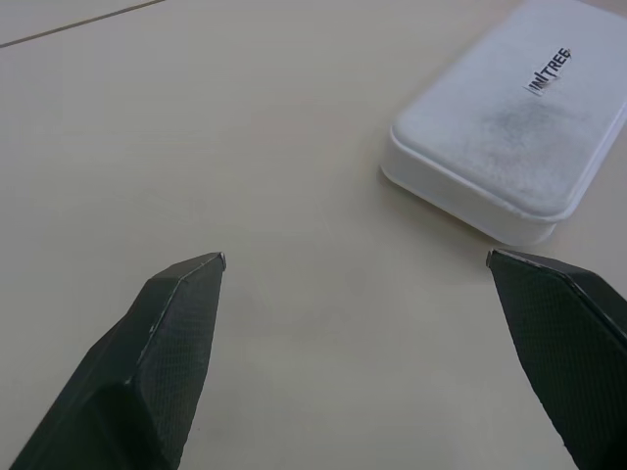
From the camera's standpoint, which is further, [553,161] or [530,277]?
[553,161]

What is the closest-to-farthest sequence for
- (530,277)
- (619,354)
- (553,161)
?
(619,354)
(530,277)
(553,161)

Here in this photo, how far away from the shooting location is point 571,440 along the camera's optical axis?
0.069m

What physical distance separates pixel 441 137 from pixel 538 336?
10.3 cm

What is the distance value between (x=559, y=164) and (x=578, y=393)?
0.116 metres

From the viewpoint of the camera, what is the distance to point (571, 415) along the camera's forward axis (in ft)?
0.223

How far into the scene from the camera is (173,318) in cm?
6.8

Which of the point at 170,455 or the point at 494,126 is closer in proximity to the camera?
the point at 170,455

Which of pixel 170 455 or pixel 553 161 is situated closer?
pixel 170 455

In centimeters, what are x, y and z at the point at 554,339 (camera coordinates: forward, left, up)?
(7.3, -4.6, -2.0)

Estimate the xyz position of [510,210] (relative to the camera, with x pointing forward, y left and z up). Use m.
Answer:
(0.148, -0.076, 0.010)

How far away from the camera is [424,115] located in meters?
0.167

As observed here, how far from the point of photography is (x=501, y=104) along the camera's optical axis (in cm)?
17.1

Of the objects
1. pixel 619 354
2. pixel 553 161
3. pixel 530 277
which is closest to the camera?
pixel 619 354

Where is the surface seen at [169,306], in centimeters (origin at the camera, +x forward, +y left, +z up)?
(6.7, 2.5, -1.2)

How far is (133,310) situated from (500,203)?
135 mm

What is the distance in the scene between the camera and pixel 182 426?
2.70 inches

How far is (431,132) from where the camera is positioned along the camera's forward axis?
16.1 centimetres

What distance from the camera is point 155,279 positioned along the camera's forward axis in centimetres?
7.4

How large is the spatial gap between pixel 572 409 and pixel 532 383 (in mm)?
12

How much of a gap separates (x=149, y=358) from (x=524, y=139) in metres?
0.163

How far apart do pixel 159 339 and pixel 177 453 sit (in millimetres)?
22

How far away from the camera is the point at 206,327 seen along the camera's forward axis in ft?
0.281
